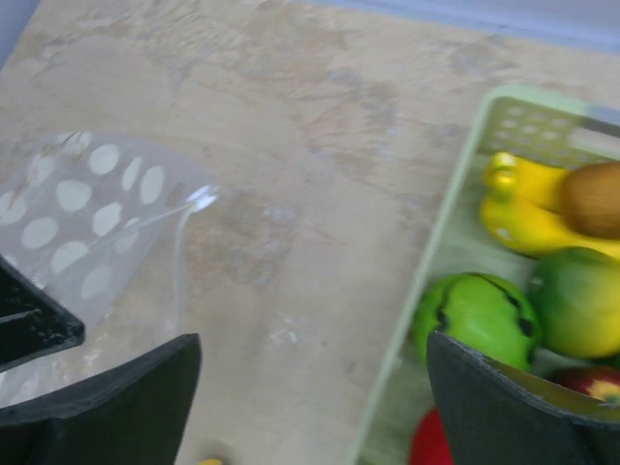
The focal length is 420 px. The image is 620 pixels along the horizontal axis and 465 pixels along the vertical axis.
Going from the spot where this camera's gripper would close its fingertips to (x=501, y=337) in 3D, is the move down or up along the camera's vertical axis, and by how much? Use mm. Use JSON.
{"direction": "down", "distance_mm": 25}

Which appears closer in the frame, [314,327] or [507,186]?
[507,186]

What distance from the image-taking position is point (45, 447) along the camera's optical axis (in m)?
0.062

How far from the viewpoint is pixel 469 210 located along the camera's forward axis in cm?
34.6

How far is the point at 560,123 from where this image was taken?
28.7cm

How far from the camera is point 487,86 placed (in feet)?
1.244

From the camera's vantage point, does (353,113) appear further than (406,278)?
Yes

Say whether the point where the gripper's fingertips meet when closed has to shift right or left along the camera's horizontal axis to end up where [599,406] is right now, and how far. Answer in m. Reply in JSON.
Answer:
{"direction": "right", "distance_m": 0.054}

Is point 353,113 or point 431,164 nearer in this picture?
point 431,164

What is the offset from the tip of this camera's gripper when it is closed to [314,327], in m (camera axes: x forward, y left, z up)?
(0.201, -0.004, -0.041)

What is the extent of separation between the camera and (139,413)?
95mm

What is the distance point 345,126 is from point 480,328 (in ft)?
0.728

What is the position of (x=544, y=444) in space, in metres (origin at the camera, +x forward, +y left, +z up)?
(0.069, -0.039, -0.036)

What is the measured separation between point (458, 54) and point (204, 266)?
306 millimetres

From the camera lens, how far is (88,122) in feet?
1.445

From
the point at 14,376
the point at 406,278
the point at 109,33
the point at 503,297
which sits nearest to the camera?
the point at 503,297

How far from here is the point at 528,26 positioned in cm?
38.7

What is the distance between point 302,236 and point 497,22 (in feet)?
0.899

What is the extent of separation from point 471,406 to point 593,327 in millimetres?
199

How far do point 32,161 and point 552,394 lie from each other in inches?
19.78

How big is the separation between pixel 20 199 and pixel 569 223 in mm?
495

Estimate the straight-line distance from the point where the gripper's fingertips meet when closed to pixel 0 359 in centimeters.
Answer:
15.5

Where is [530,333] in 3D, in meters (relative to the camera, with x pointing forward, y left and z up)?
(0.253, -0.135, -0.062)

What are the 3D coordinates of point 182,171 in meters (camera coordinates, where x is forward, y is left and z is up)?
(0.406, 0.122, 0.058)

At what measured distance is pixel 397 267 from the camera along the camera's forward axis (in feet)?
1.145

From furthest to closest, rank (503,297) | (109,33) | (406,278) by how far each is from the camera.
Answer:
(109,33), (406,278), (503,297)

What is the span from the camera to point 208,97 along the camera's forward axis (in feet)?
1.395
